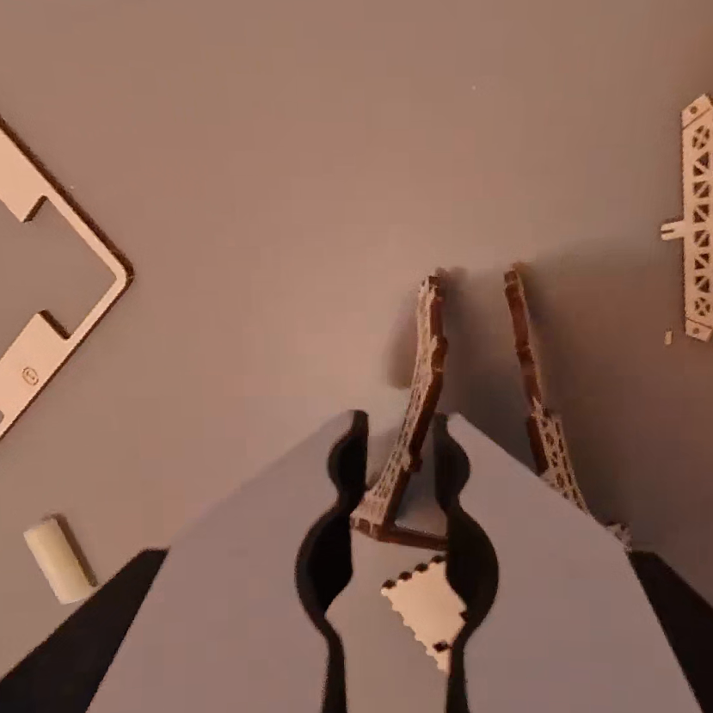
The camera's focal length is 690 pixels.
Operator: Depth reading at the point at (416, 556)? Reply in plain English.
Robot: I'd say 17.8 cm.
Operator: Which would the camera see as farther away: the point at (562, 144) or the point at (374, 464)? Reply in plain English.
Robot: The point at (374, 464), it's more distant.
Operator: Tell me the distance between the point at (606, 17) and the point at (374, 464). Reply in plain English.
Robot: I get 10.5 cm.
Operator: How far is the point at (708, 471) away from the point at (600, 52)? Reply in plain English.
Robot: 8.9 cm or so.
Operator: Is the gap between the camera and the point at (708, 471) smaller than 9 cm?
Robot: no
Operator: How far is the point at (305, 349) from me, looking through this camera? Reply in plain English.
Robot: Somewhere near 17.5 cm.
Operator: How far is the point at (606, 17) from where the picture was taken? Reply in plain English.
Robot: About 14.2 cm.
